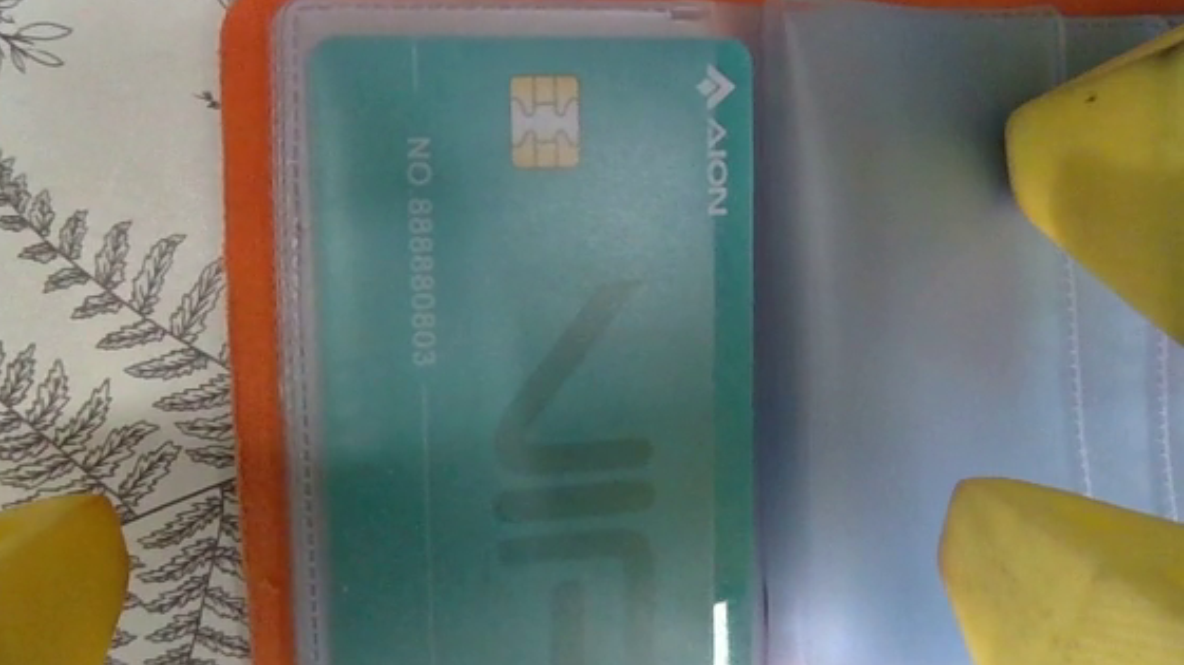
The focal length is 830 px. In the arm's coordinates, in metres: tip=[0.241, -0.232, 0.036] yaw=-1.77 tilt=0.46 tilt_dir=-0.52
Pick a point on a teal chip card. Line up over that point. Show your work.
Teal chip card: pixel (530, 355)
Going straight down, the gripper lands at: (519, 498)
Gap right in the image ≈ 0.001 m
Gap up in the image ≈ 0.019 m
Image right, in the arm's axes = (cos(yaw), sin(yaw)) = (cos(-1.77), sin(-1.77)) = (-0.198, -0.980)
Image up, in the arm's axes = (-sin(yaw), cos(yaw)) = (0.980, -0.198)
Move = gap right * image right + gap up * image up = 0.001 * (-0.198, -0.980) + 0.019 * (0.980, -0.198) = (0.018, -0.005) m
Target = tip + move = (0.241, -0.232) + (0.018, -0.005) = (0.259, -0.237) m
Distance to move = sqrt(0.018^2 + (-0.005)^2) = 0.019 m
Lined up to begin with (within 0.02 m)? 0.019 < 0.02, so yes
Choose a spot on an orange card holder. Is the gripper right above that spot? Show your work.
Orange card holder: pixel (250, 355)
Going straight down, the gripper lands at: (519, 498)
Gap right in the image ≈ -0.034 m
Gap up in the image ≈ 0.019 m
Image right, in the arm's axes = (cos(yaw), sin(yaw)) = (cos(-1.77), sin(-1.77)) = (-0.198, -0.980)
Image up, in the arm's axes = (-sin(yaw), cos(yaw)) = (0.980, -0.198)
Move = gap right * image right + gap up * image up = -0.034 * (-0.198, -0.980) + 0.019 * (0.980, -0.198) = (0.025, 0.030) m
Target = tip + move = (0.241, -0.232) + (0.025, 0.030) = (0.266, -0.202) m
Distance to move = sqrt(0.025^2 + 0.030^2) = 0.039 m
Lined up (within 0.02 m)? 0.039 >= 0.02, so no
